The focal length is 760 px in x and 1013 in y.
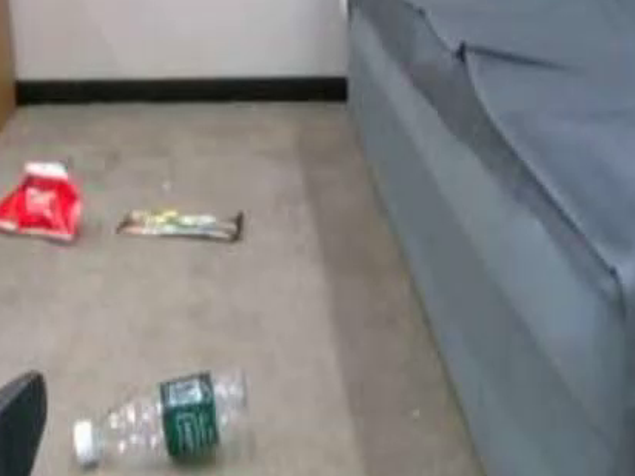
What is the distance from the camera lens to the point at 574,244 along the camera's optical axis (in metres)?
0.510

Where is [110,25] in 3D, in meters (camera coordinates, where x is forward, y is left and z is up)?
(1.838, 0.501, 0.384)

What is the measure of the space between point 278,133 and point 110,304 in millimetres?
745

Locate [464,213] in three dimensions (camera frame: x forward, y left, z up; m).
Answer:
(0.740, -0.141, 0.017)

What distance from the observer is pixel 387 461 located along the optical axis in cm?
79.3

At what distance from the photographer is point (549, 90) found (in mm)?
668

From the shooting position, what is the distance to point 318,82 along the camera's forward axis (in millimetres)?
1934

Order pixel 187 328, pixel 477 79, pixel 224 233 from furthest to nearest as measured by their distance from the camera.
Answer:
pixel 224 233 > pixel 187 328 > pixel 477 79

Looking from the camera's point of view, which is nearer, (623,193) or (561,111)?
(623,193)

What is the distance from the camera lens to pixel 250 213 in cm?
133.7

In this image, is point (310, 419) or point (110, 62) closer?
point (310, 419)

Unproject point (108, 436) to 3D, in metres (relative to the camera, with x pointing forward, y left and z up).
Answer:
(0.770, 0.215, -0.154)

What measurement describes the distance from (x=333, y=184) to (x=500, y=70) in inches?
29.42

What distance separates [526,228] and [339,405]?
1.147ft

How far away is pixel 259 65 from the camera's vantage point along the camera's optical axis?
6.248ft

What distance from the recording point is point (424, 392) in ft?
2.956

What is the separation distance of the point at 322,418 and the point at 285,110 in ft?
3.578

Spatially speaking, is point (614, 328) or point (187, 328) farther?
point (187, 328)

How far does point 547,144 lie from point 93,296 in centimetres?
70.7

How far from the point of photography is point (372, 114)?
1.271 metres

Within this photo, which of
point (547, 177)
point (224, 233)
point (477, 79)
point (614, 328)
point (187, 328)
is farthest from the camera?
point (224, 233)

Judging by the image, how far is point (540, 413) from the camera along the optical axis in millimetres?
578

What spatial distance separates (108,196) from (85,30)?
1.889 ft
